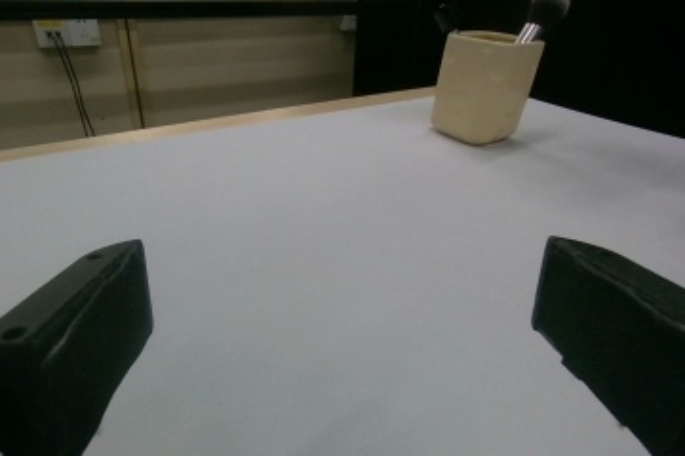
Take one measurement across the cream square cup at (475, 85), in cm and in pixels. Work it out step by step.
Physical size ≈ 10.1 cm
Edges: (437, 77), (528, 98)
Size in the image = sqrt((528 - 437)^2 + (98 - 77)^2) = 93 px
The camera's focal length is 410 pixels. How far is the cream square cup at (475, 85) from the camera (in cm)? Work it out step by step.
Depth = focal length * physical size / size in the image = 410 * 10.1 / 93 = 44.5 cm
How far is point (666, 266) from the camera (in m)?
0.287
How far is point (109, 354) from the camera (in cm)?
7.4
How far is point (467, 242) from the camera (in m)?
0.300
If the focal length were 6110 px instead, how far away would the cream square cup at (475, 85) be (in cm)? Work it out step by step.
Depth = focal length * physical size / size in the image = 6110 * 10.1 / 93 = 663.6 cm
